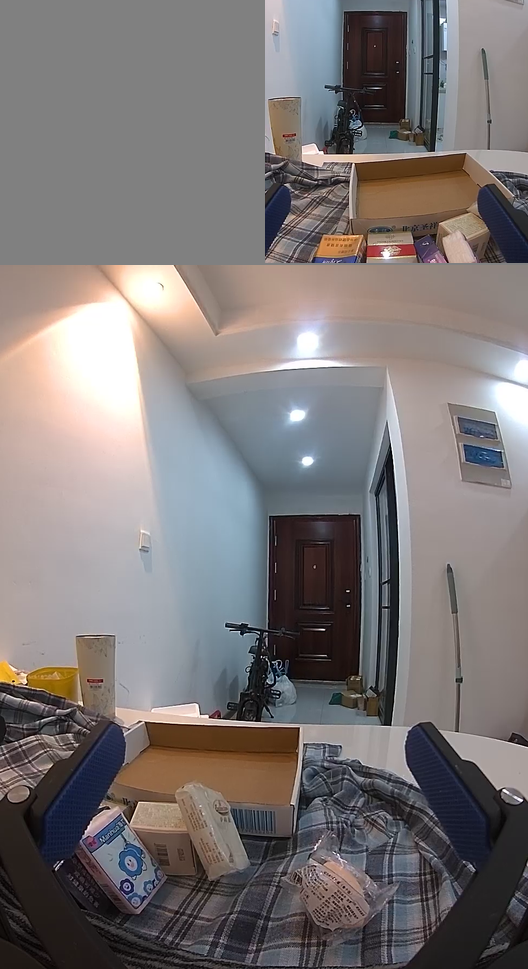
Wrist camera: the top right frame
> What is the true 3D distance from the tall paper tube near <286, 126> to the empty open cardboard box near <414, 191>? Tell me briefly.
Close to 31.3 cm.
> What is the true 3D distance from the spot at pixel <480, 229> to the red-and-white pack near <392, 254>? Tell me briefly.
Close to 10.2 cm.
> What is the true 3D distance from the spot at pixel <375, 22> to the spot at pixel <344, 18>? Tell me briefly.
Close to 60.3 cm.
